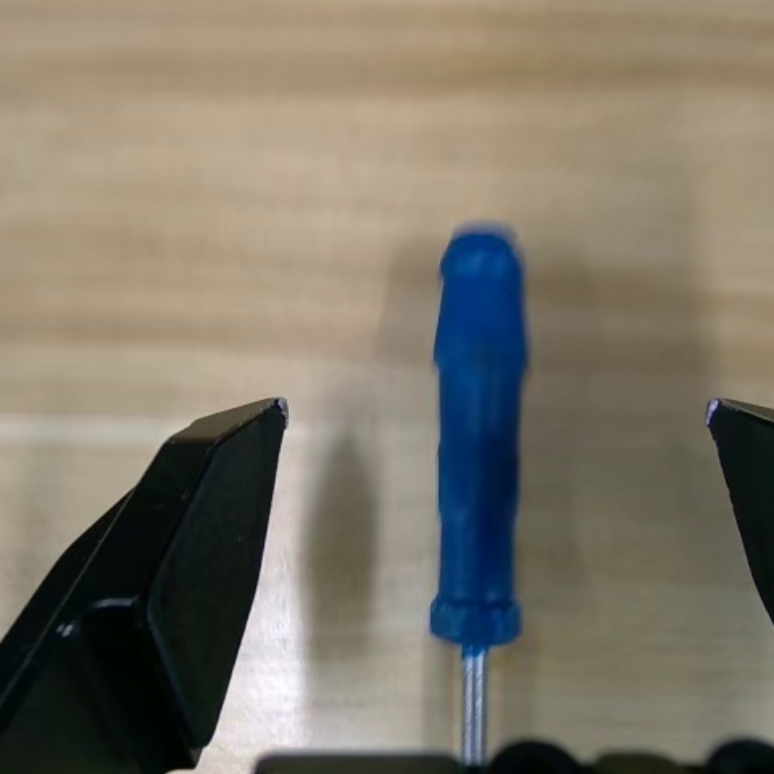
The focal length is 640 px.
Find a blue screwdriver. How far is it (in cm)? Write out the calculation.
Pixel: (482, 331)
Edges: (439, 496), (516, 497)
Size in pixels = sqrt((516 - 439)**2 + (497 - 496)**2) = 77 px
Actual size ~ 1.5 cm
Distance = focal length * actual size / size in pixels = 640 * 1.5 / 77 = 12.5 cm
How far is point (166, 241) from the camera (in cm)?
15.1
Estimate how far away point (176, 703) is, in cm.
6.5
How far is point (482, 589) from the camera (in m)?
0.116
